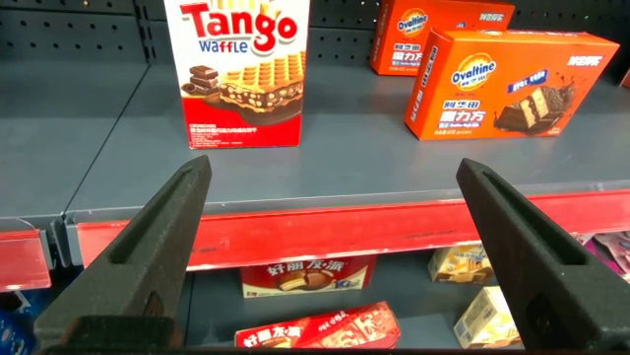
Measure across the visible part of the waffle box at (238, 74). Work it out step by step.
Actual span: about 10.6 cm
Edge pixels: (177, 74), (305, 74)
Apparent span = 305 - 177 = 128 px
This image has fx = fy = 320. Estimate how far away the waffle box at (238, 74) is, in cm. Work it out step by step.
Distance = focal length * actual span / apparent span = 320 * 10.6 / 128 = 26.5 cm
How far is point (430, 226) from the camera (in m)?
0.280
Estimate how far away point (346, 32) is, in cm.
50.5
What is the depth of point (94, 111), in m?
0.330
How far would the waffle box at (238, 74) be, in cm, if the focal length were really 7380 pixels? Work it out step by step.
Distance = focal length * actual span / apparent span = 7380 * 10.6 / 128 = 611.2 cm
